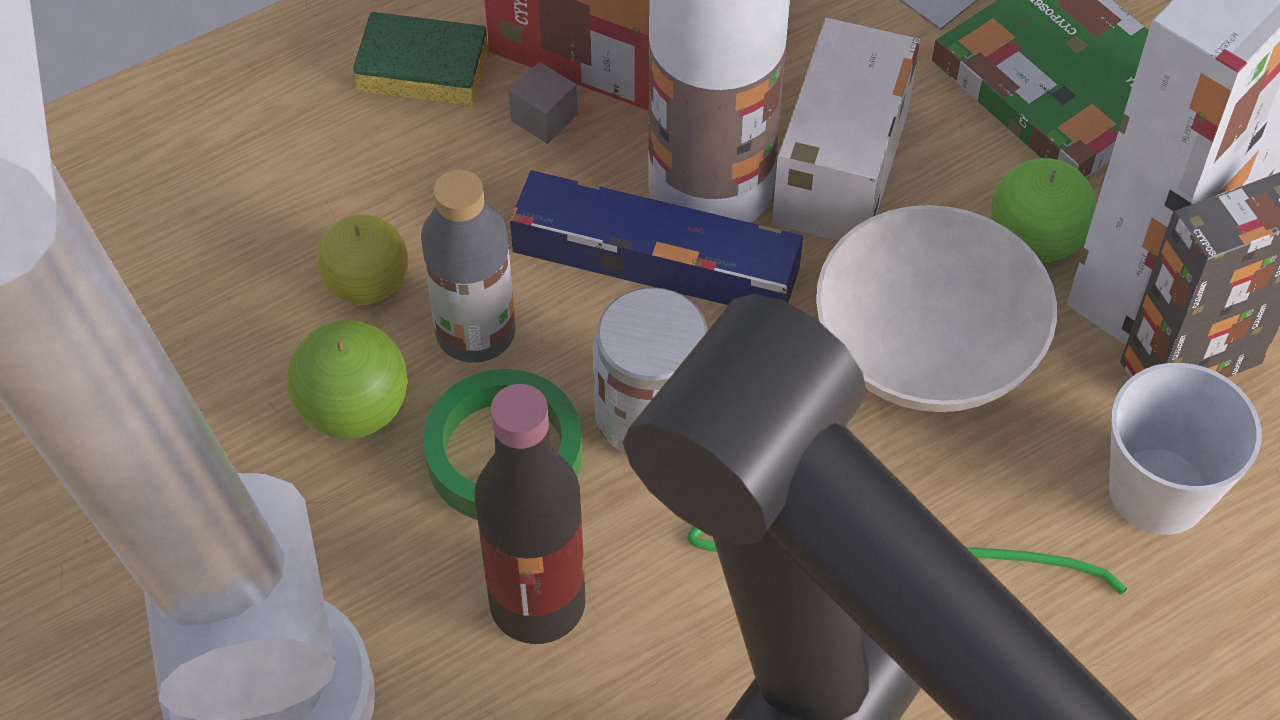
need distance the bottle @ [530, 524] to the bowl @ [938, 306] Approximately 0.39 metres.
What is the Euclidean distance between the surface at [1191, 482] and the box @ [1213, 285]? 0.15 metres or so.
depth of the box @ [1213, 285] I'd say 1.29 metres.
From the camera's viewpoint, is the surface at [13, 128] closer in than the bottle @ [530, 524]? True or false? True
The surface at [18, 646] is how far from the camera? About 1.31 metres from the camera.
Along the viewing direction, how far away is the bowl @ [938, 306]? Roughly 1.44 metres from the viewpoint.
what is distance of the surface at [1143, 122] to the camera Roughly 1.26 metres.
